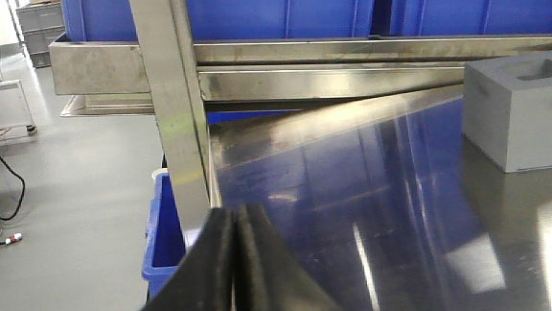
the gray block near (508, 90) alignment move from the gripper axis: Right 9.5 inches, down 2.2 inches.
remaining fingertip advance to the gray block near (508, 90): 11.3 inches.
